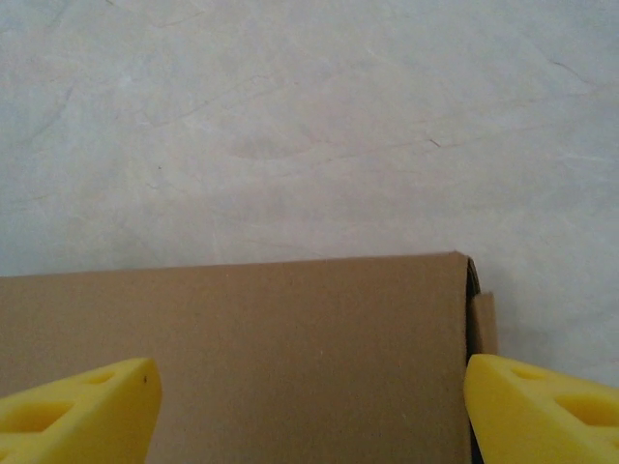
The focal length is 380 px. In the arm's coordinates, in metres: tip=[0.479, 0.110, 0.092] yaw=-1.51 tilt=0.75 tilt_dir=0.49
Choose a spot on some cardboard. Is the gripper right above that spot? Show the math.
Cardboard: at (310, 362)
Where the gripper would land: (348, 360)
Gap right in the picture: about -0.013 m
Gap up in the picture: about -0.001 m
Picture right, in the arm's axes = (cos(yaw), sin(yaw)) = (cos(-1.51), sin(-1.51)) = (0.061, -0.998)
Picture up, in the arm's axes = (-sin(yaw), cos(yaw)) = (0.998, 0.061)
Move = gap right * picture right + gap up * picture up = -0.013 * (0.061, -0.998) + (-0.001) * (0.998, 0.061) = (-0.002, 0.013) m
New position = tip + move = (0.479, 0.110) + (-0.002, 0.013) = (0.477, 0.123) m
Length of the move = sqrt((-0.002)^2 + 0.013^2) = 0.013 m
Lined up (within 0.02 m)? 0.013 < 0.02, so yes
